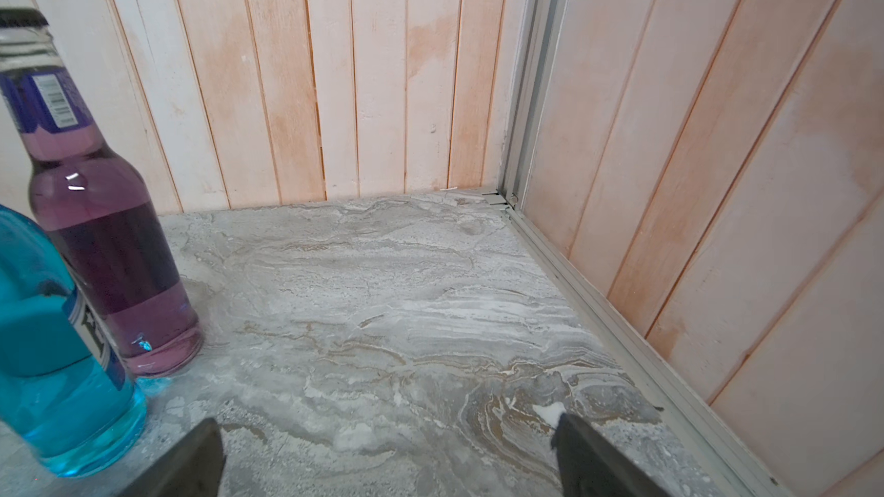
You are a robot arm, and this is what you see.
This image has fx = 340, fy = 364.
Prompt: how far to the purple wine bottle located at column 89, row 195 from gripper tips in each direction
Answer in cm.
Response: 16.5 cm left, 2.5 cm up and 11.2 cm forward

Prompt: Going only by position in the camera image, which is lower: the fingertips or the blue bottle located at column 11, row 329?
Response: the fingertips

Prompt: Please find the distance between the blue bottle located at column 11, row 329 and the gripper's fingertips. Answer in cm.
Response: 17.8 cm

